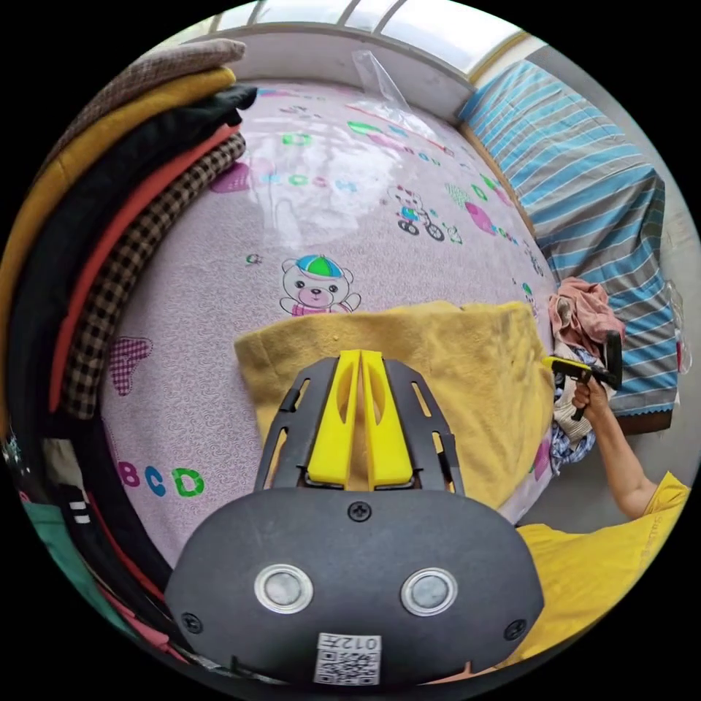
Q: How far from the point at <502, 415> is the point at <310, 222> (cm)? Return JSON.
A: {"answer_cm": 52.6}
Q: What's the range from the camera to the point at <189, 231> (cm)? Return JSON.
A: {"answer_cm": 26.4}
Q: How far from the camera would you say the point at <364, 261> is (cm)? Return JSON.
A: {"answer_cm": 37.3}
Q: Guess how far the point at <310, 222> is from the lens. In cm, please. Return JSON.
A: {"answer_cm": 35.1}
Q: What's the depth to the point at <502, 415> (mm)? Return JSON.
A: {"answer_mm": 317}
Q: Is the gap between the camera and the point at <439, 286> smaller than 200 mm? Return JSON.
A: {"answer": false}
